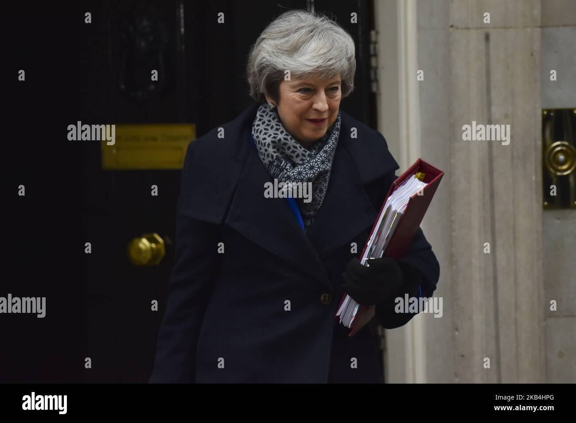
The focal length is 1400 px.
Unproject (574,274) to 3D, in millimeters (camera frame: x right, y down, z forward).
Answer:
(1212, 265, 5922)

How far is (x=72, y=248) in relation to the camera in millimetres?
6371

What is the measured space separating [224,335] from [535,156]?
2125 millimetres

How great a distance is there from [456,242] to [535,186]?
0.40m

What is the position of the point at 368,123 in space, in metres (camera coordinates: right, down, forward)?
(0.36, -0.39, 6.21)

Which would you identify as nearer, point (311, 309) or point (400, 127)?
point (311, 309)

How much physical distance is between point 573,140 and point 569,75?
0.88ft

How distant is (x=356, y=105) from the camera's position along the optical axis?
20.2 ft

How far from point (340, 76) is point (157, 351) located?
101cm

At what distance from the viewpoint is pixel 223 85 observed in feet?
20.4

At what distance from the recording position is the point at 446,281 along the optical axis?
5.81 m

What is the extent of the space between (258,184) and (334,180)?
0.22 meters

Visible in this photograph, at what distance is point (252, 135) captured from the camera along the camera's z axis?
4195 millimetres

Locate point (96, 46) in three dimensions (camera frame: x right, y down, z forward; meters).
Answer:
(-0.85, -0.73, 6.19)

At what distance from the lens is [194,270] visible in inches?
161

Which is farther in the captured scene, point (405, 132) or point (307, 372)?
point (405, 132)

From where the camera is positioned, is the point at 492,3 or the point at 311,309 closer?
the point at 311,309

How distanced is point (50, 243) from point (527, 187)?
85.0 inches

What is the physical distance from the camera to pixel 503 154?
18.8 feet

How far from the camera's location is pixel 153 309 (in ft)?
20.7

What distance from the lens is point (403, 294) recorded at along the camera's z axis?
3.92 m
